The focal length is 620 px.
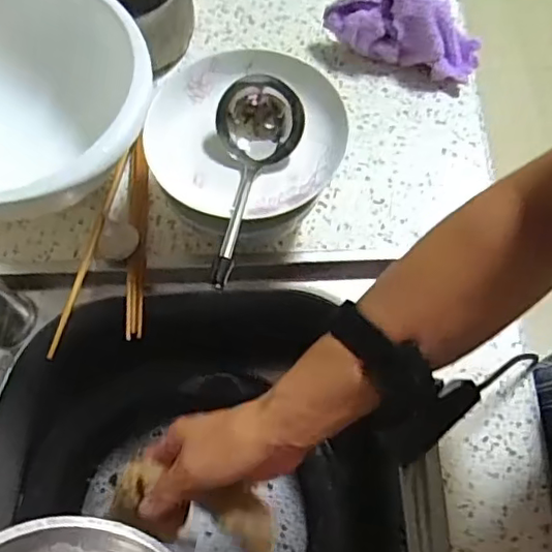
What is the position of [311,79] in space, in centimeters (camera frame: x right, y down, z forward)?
(3.1, -17.1, 54.4)

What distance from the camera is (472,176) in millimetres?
608

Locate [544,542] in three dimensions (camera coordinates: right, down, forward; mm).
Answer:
(208, 207, 470)

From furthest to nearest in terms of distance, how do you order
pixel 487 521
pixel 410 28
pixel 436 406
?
1. pixel 410 28
2. pixel 487 521
3. pixel 436 406

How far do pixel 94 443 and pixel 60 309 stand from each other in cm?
16.9

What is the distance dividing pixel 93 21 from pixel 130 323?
0.941ft

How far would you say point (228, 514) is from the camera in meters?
0.425

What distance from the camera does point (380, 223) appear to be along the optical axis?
0.593m

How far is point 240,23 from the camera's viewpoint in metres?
0.708

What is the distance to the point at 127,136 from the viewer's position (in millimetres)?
507

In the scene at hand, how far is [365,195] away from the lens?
1.986 feet

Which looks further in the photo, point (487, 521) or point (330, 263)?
point (330, 263)

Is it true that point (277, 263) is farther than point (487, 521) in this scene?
Yes

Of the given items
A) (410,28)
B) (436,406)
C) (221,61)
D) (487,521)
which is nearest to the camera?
(436,406)

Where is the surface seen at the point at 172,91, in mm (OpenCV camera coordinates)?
(-91, -161, 546)

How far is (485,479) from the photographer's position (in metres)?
0.493

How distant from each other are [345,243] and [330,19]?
0.806 feet

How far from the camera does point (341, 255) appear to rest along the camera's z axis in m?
0.574

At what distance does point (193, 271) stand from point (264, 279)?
0.066 m

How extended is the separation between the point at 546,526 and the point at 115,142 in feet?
1.498

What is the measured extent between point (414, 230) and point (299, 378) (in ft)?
0.824

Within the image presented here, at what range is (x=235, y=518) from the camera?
1.396 ft
